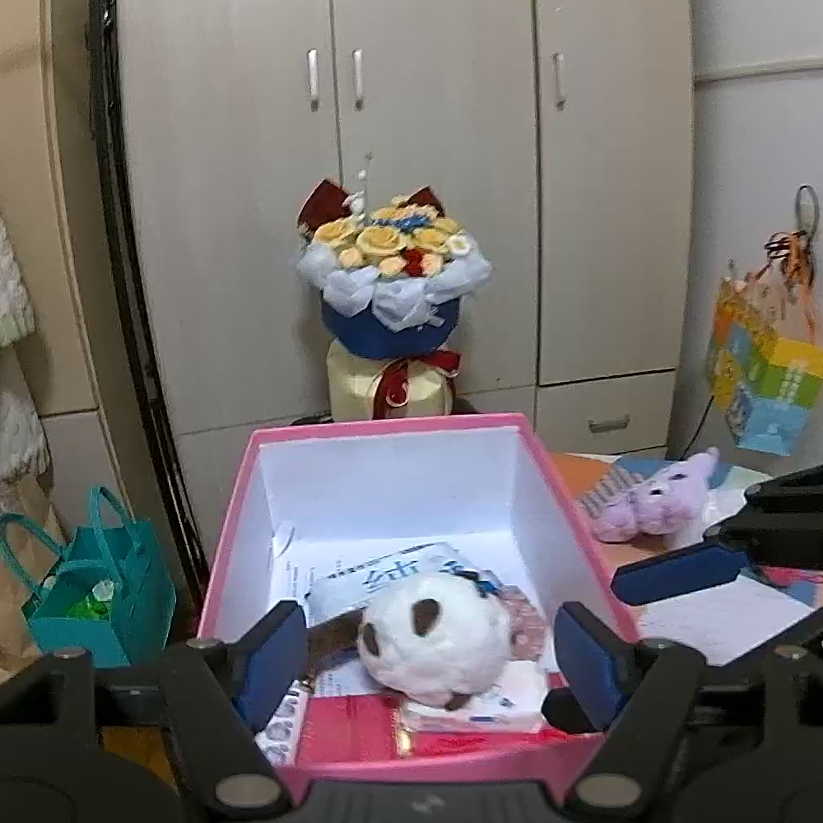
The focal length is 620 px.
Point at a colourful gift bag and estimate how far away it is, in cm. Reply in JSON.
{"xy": [146, 629], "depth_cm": 98.1}
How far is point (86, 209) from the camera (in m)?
1.00
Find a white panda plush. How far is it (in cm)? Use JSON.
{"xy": [434, 636], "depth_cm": 30.7}
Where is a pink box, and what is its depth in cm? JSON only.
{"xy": [337, 491], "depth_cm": 48.5}
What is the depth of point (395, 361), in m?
0.90
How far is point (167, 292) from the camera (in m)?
0.96
